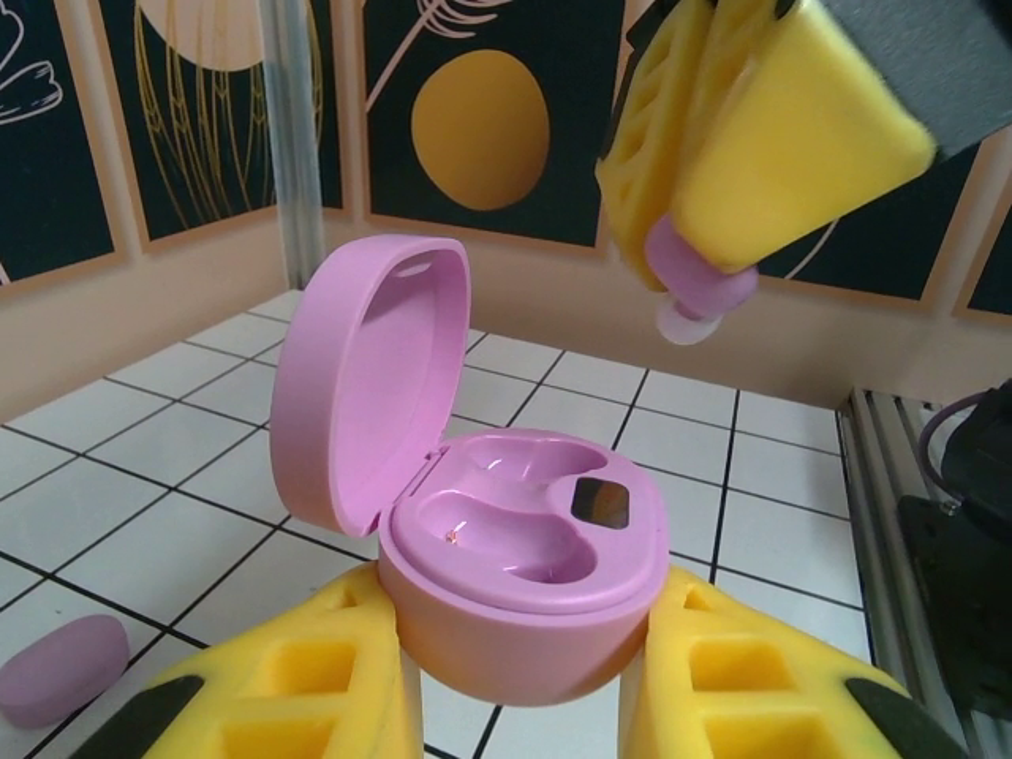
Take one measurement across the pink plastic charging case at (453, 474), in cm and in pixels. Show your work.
Actual span ≈ 5.8 cm
Edges: (305, 291), (615, 674)
Apparent span = √((615 - 305)² + (674 - 291)²) = 493 px
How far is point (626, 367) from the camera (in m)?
0.717
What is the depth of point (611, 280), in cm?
75.8
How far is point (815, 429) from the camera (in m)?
0.620
